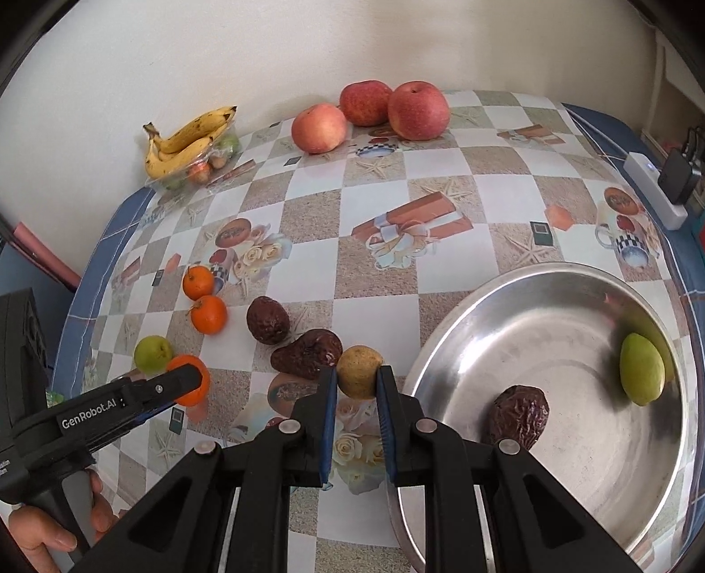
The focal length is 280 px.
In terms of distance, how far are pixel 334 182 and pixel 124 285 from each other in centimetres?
36.8

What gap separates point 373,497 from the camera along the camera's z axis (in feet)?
0.46

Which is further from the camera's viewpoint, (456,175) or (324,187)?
(324,187)

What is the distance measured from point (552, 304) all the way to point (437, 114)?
236 millimetres

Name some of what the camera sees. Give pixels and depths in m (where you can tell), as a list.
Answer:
- white power strip (652, 187)
- clear tray (210, 162)
- small yellow-brown fruit (358, 370): 0.124 m
- green fruit (643, 375)
- steel bowl (511, 310): 0.163 m
- wrinkled brown fruit (518, 414): 0.118 m

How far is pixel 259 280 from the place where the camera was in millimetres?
252

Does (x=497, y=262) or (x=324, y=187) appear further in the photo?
(x=324, y=187)

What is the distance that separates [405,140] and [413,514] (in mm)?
367

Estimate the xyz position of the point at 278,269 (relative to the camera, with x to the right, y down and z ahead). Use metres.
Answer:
(-0.069, -0.017, 0.252)

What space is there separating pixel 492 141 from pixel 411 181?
0.14 metres

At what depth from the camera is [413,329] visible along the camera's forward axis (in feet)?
0.63

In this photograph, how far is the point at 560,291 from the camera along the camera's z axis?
153 mm

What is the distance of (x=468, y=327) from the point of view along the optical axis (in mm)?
158

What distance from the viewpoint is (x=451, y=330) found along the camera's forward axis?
15.2 centimetres

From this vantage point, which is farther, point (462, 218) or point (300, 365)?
point (462, 218)

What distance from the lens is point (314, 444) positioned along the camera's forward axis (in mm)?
72

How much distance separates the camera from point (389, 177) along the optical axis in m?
0.27

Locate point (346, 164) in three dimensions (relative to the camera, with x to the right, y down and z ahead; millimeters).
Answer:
(-7, -143, 298)
